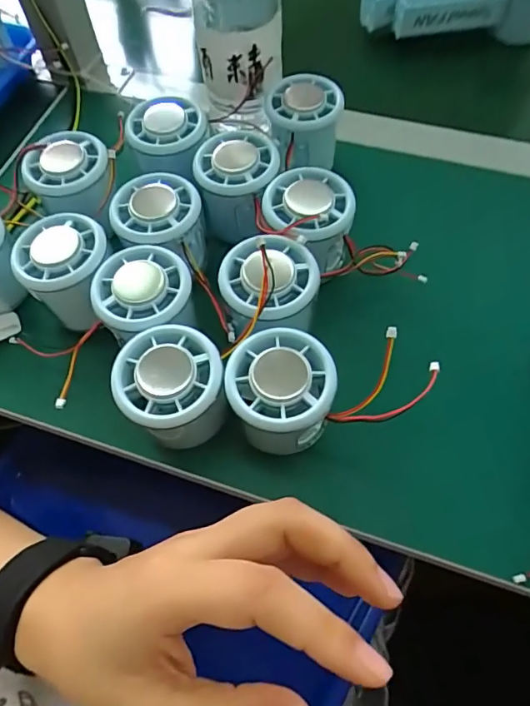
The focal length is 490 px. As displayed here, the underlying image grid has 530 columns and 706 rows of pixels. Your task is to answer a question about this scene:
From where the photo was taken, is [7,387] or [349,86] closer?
[7,387]

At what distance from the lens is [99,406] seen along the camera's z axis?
294 mm

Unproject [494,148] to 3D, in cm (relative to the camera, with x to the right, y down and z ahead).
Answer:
(19.5, -17.4, 41.4)

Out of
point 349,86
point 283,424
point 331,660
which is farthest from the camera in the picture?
point 349,86

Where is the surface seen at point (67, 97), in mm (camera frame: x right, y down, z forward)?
(-189, -245, 468)

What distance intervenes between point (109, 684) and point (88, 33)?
57.6cm

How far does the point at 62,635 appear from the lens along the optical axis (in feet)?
0.645

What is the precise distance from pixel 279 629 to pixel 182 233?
224mm

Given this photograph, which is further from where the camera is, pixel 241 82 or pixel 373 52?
pixel 373 52

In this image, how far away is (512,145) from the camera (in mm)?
407

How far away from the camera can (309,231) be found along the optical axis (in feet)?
0.947

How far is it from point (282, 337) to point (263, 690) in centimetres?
15.5

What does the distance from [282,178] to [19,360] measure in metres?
0.210

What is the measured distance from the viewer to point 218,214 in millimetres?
332

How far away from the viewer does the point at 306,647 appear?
0.493 ft

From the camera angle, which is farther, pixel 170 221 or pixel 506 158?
pixel 506 158

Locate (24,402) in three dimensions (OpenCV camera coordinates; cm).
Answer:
(-15.3, 3.1, 30.9)

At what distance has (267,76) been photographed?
337mm

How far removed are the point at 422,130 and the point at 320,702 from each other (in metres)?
0.444

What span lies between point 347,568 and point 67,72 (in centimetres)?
46.4

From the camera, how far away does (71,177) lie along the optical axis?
1.044 feet

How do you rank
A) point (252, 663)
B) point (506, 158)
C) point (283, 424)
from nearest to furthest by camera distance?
point (283, 424), point (252, 663), point (506, 158)

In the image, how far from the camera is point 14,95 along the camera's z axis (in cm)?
44.1
